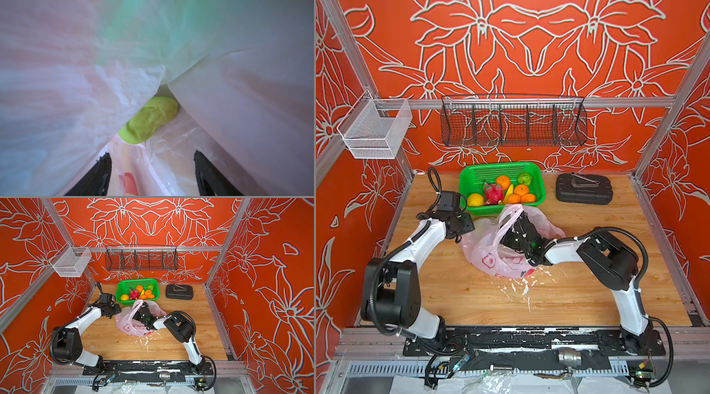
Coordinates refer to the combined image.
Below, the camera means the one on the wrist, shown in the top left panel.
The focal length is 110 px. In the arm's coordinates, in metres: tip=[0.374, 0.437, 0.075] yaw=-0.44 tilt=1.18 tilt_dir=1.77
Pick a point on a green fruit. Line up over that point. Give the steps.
Green fruit: at (149, 120)
Going straight down, the gripper lands at: (190, 153)
Error right in the image: about -0.033 m
Error up in the image: about 0.035 m
Image right, in the arm's axes = (cos(yaw), sin(yaw)) = (cos(-0.44), sin(-0.44)) = (0.905, -0.426)
Image up, in the arm's axes = (-sin(yaw), cos(yaw)) = (0.426, 0.905)
Move = error right * image right + error up * image up = -0.033 * (0.905, -0.426) + 0.035 * (0.426, 0.905) = (-0.015, 0.046) m
Goal = tip + move = (0.374, 0.437) + (-0.015, 0.046) = (0.359, 0.483) m
Length of the move = sqrt((-0.015)^2 + 0.046^2) = 0.048 m
Lined up before the move (within 0.02 m)? 0.048 >= 0.02, so no
